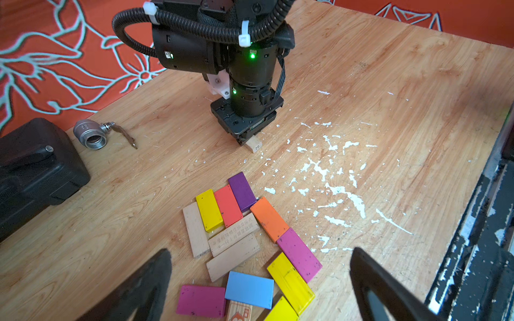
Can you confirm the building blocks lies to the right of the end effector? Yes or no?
No
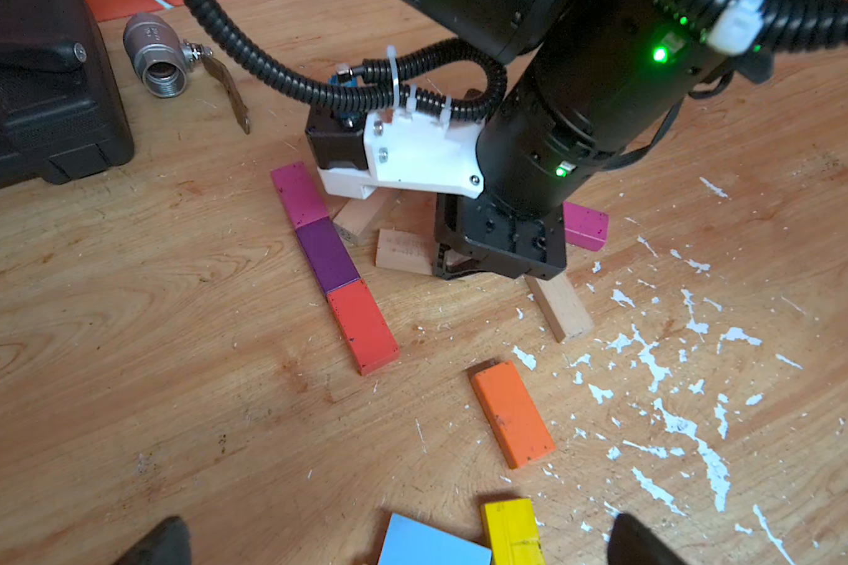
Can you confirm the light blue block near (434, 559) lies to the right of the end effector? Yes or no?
Yes
